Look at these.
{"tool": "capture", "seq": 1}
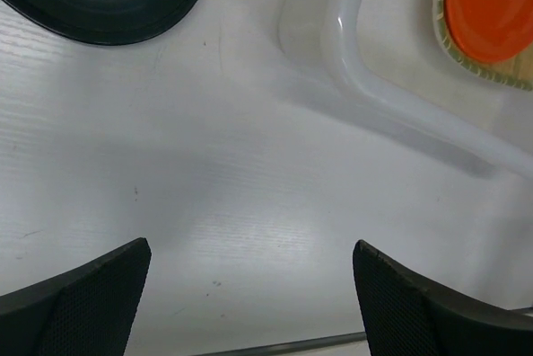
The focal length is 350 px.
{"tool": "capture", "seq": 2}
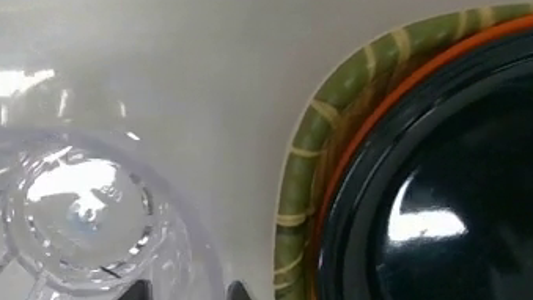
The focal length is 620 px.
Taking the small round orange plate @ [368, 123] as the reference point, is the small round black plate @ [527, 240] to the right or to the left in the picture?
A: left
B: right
B: right
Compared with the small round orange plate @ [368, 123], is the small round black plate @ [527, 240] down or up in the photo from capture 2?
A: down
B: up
A: down
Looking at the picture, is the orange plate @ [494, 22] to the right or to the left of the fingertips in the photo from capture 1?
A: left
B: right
B: right
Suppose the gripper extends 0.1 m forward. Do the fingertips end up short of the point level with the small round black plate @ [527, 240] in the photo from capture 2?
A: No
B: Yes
A: No
